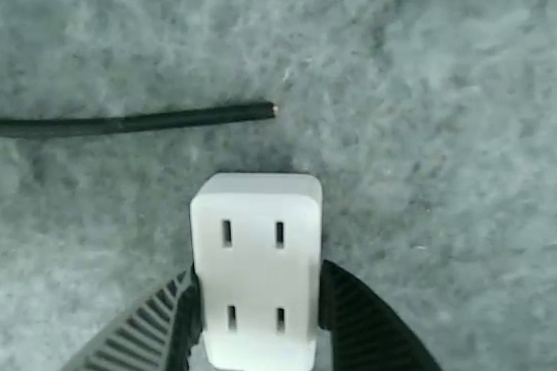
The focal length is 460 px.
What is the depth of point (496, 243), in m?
0.126
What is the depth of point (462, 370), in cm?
14.2
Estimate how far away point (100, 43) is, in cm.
10.9
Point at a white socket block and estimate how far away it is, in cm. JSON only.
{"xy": [255, 221], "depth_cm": 10.5}
